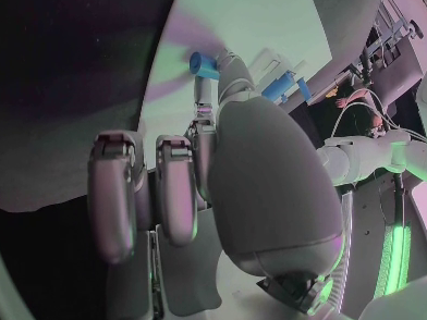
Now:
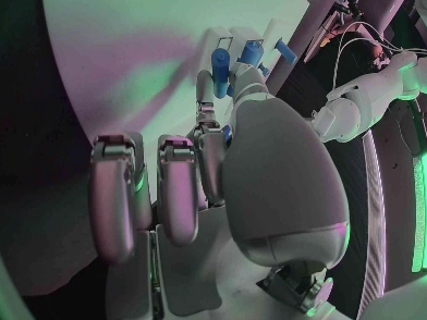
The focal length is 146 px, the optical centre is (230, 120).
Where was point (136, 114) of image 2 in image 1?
[192, 83]
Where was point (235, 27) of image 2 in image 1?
[280, 55]
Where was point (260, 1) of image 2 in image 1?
[303, 44]
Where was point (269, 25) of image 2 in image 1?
[300, 63]
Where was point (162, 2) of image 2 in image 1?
[255, 15]
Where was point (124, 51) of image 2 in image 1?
[217, 31]
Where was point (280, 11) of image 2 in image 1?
[311, 56]
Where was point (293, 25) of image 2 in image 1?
[314, 70]
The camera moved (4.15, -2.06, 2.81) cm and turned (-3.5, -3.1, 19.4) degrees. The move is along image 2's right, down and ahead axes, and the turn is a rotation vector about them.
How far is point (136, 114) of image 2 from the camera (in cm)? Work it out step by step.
Match in image 1: (192, 83)
Lens distortion: too large to triangulate
Depth by eye ≈ 11.0 cm
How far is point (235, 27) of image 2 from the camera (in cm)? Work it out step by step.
Match in image 1: (280, 55)
Lens distortion: too large to triangulate
Depth by eye ≈ 13.8 cm
